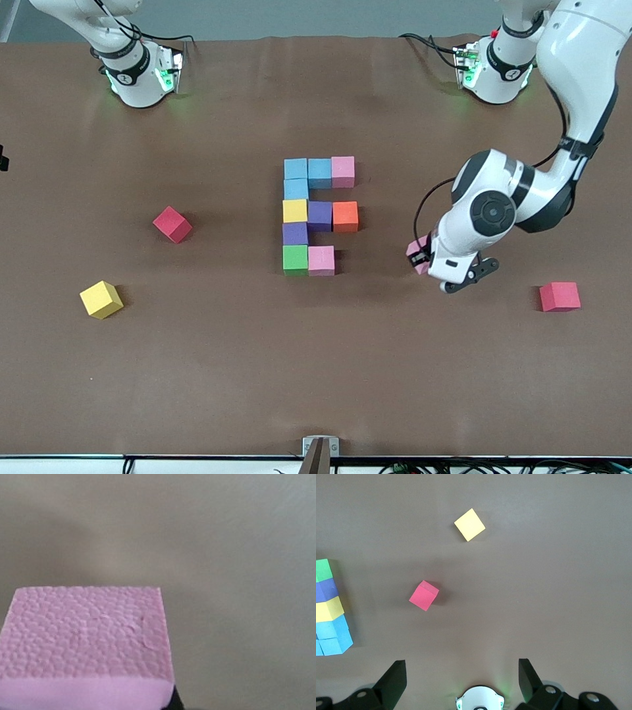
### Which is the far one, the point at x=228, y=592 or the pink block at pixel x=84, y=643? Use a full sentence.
From the camera's viewpoint, the farther of the point at x=228, y=592 and the pink block at pixel x=84, y=643 is the point at x=228, y=592.

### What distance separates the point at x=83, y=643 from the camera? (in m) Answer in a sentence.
The distance from the camera to the point at x=83, y=643 comes out to 0.142 m.

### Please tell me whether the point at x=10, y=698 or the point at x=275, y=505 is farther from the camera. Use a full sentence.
Of the point at x=10, y=698 and the point at x=275, y=505, the one farther from the camera is the point at x=275, y=505.

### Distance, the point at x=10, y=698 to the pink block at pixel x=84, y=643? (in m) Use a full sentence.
The vector from the point at x=10, y=698 to the pink block at pixel x=84, y=643 has a length of 0.029 m.

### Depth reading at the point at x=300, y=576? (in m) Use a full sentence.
The camera sees the point at x=300, y=576 at a depth of 0.248 m.

